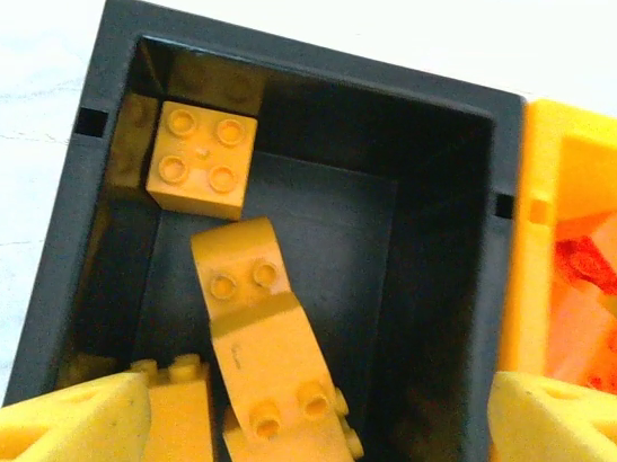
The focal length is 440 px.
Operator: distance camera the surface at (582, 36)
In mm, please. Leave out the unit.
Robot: 229
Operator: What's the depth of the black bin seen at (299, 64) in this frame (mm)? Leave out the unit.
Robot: 119
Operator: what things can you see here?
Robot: toy bricks, a black bin, an orange bin, gripper fingers
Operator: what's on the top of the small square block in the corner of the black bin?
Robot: it has four round raised studs on top.
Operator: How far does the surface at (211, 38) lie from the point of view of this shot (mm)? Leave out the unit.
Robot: 115
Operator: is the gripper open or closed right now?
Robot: it's open, with the two fingers wide apart.
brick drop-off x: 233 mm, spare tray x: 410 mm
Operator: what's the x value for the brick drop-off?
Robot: 233 mm
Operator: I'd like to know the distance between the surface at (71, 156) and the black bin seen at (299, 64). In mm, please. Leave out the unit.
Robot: 62
